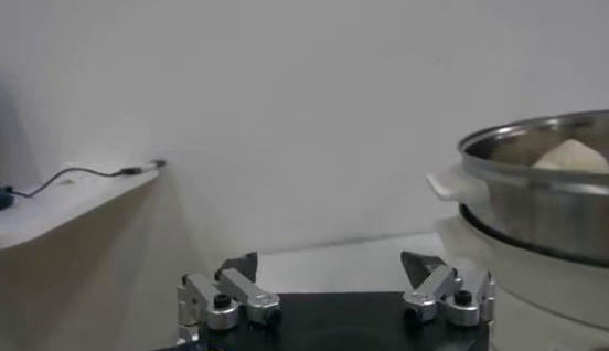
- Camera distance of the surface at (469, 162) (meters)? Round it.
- 0.35 m
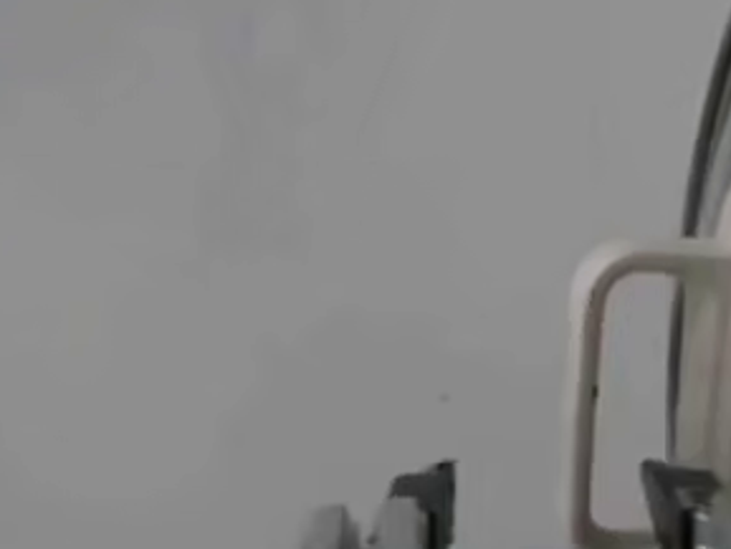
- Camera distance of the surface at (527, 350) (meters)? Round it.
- 0.53 m
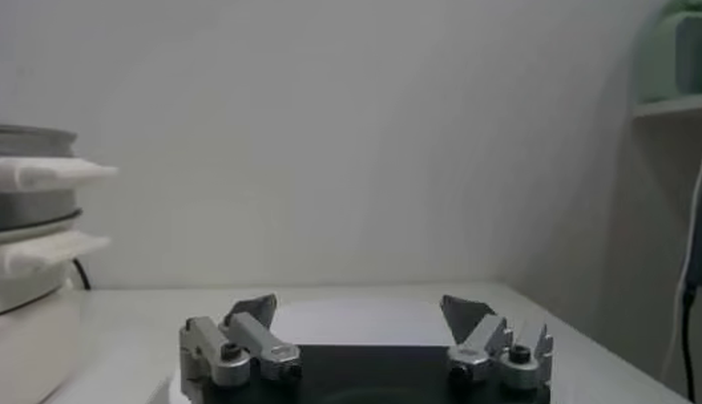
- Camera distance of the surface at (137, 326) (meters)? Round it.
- 0.52 m
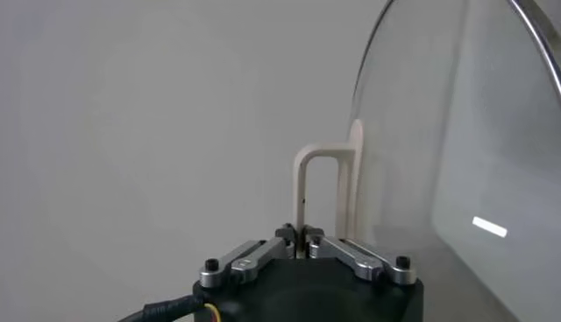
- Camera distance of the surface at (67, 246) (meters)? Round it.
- 0.66 m
